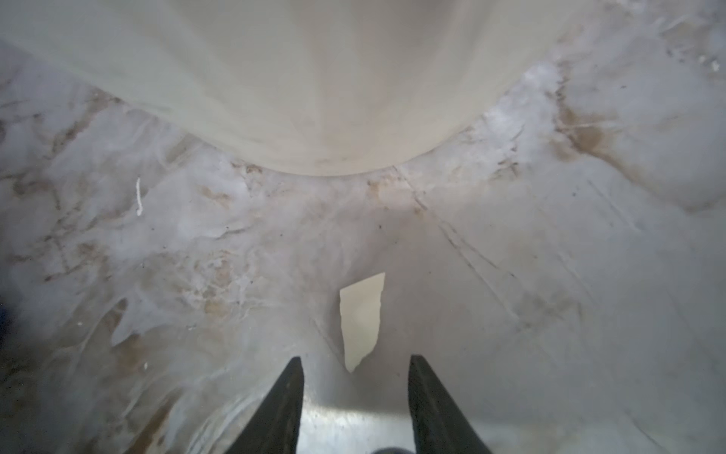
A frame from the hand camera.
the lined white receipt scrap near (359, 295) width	2 centimeters.
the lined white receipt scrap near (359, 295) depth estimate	12 centimeters.
